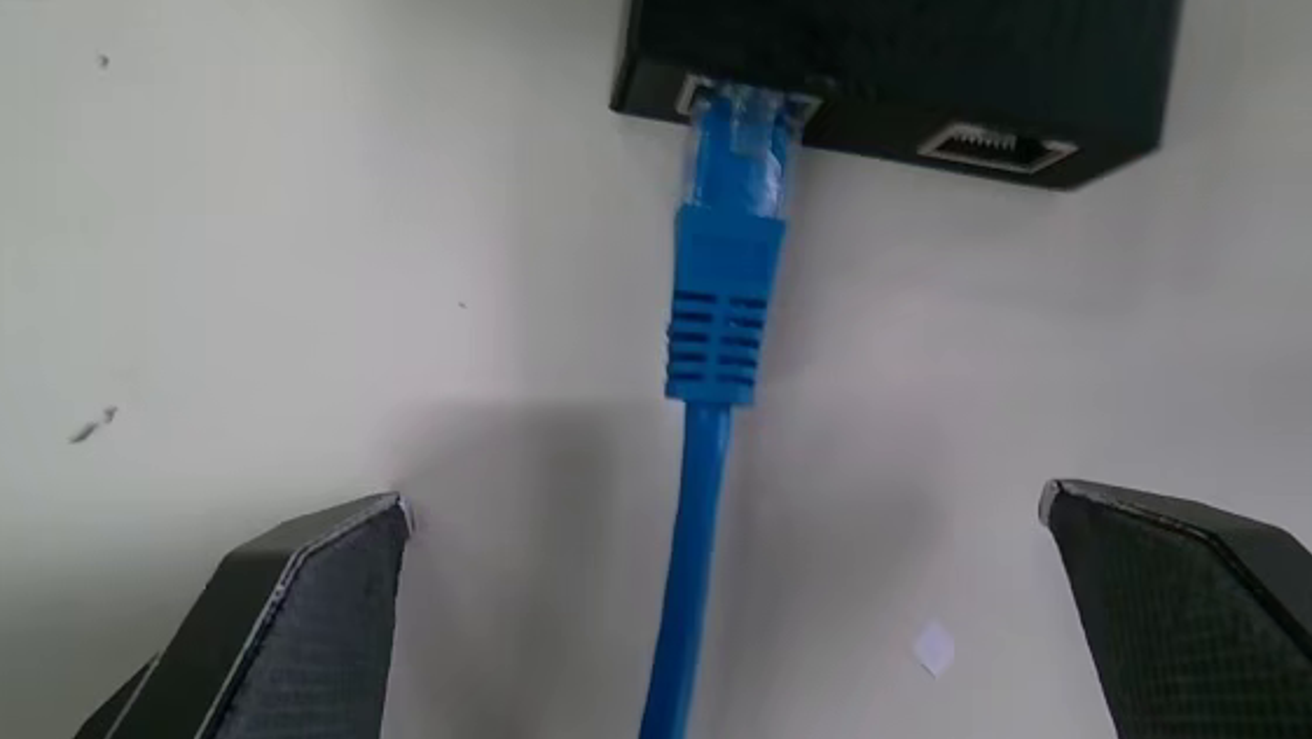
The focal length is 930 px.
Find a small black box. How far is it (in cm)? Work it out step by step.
Pixel: (990, 45)
Edge pixels: (625, 52), (1172, 52)
Size in pixels = 1172 - 625 = 547 px
Real size ≈ 5.6 cm
Distance from the camera = focal length · real size / size in pixels = 930 · 5.6 / 547 = 9.5 cm
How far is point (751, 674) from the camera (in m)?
0.11
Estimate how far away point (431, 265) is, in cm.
10.4
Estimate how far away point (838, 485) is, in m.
0.11
